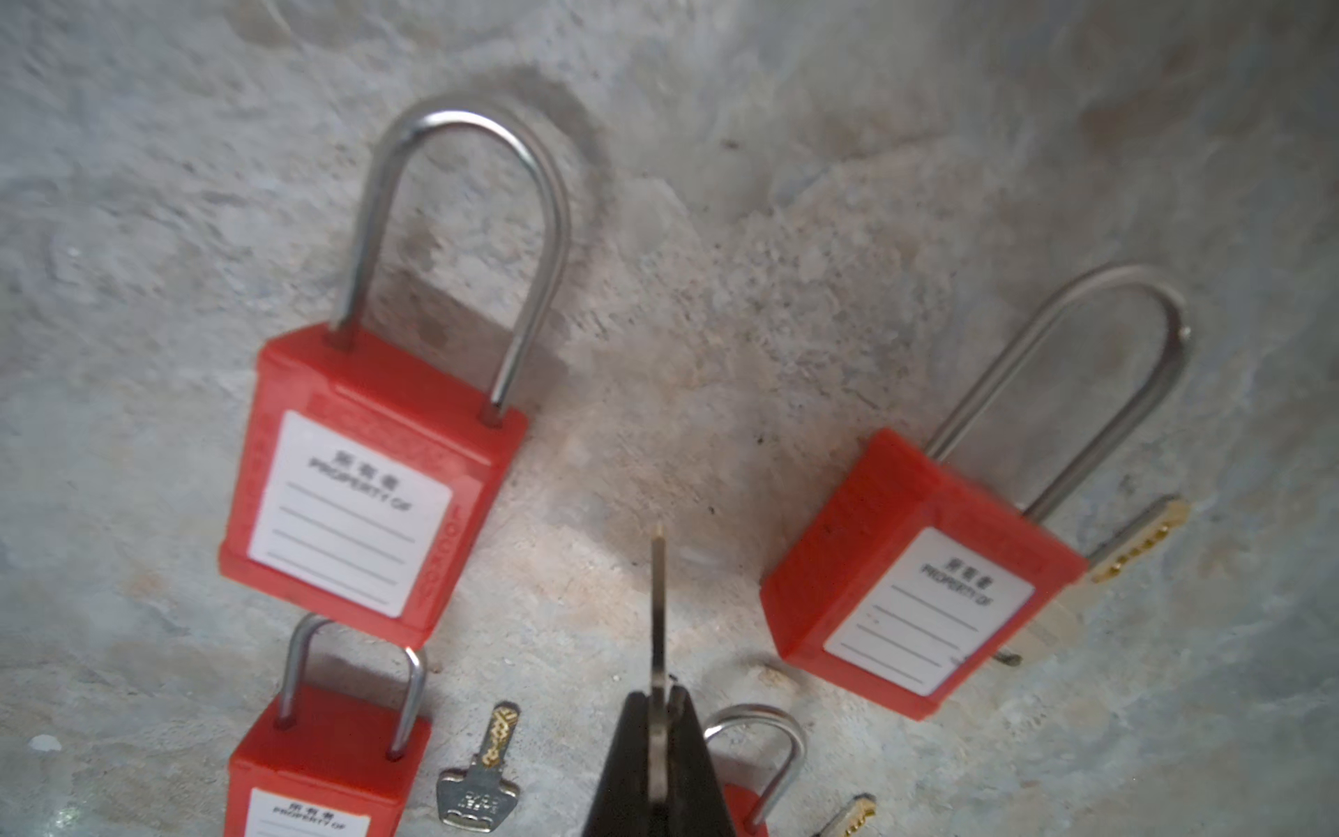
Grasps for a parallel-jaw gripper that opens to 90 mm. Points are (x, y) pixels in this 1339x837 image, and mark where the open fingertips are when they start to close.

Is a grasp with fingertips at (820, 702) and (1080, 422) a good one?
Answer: Yes

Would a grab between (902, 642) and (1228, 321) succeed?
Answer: No

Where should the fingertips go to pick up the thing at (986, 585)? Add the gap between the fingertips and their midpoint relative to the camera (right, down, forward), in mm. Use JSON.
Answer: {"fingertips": [[764, 687], [1051, 379]], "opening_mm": 87, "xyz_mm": [52, 21, 102]}

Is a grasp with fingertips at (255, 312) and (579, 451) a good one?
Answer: Yes

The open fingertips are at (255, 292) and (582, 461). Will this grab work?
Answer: Yes

